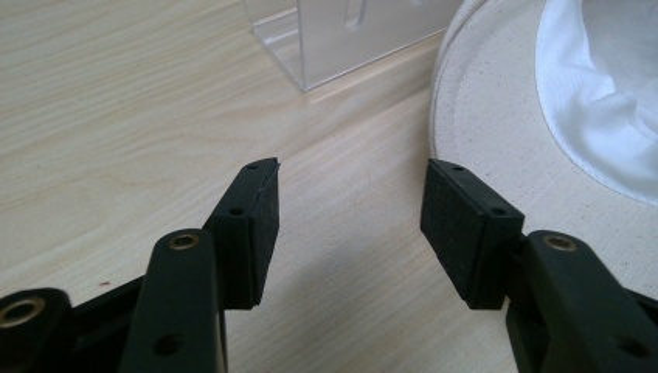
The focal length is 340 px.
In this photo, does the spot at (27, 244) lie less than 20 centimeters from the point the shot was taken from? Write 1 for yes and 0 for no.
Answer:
1
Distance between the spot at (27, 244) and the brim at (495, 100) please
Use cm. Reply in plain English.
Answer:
Straight-line distance, the spot at (27, 244) to the brim at (495, 100): 20.7 centimeters.
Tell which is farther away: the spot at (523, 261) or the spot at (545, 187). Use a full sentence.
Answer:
Between the spot at (545, 187) and the spot at (523, 261), the one that lies farther from the camera is the spot at (545, 187).
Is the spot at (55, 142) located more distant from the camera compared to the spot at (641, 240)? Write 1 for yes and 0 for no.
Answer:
1
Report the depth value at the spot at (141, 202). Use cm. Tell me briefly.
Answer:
The depth of the spot at (141, 202) is 14.5 centimeters.
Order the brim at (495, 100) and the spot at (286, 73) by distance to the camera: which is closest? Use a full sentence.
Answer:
Between the brim at (495, 100) and the spot at (286, 73), the one closer to the camera is the brim at (495, 100).
